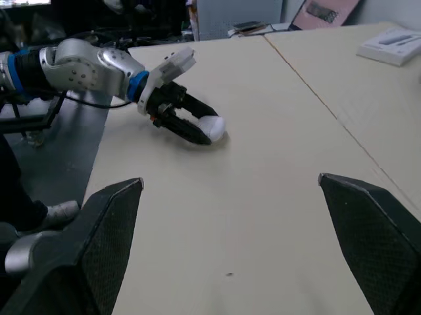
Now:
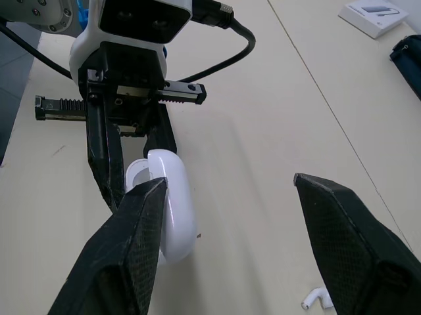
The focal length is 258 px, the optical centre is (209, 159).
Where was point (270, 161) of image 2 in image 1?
[294, 196]
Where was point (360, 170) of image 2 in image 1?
[396, 195]
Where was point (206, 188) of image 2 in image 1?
[233, 226]
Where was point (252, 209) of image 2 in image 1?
[279, 243]
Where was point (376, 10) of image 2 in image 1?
[395, 41]
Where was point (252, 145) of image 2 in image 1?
[276, 184]
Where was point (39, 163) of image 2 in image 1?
hidden
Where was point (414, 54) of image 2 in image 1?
out of view
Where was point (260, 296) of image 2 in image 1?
out of view
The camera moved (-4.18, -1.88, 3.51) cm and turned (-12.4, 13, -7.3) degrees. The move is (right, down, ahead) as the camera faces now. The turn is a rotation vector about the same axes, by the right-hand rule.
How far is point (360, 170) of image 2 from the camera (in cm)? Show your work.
In image 1: (396, 195)
Lens distortion: small
With the camera's turn undone = (396, 195) rotated by (12.4, -13, 7.3) degrees = (315, 155)
Shift in x = 315 - 360 = -45 px
Pixels from centre = 315 - 209 = 106 px
Depth = (focal length * move right - pixels from centre * move ahead) / shift = (258 * (-4.18) - 106 * 3.51) / (-45) = (-1078.44 - 372.06) / (-45) = -1450.5 / (-45) = 32.2 cm
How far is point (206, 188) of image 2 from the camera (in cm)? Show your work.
In image 1: (233, 226)
Lens distortion: small
With the camera's turn undone = (233, 226) rotated by (12.4, -13, 7.3) degrees = (169, 168)
Shift in x = 169 - 206 = -37 px
Pixels from centre = 169 - 209 = -40 px
Depth = (focal length * move right - pixels from centre * move ahead) / shift = (258 * (-4.18) - (-40) * 3.51) / (-37) = (-1078.44 - (-140.4)) / (-37) = -938.04 / (-37) = 25.4 cm
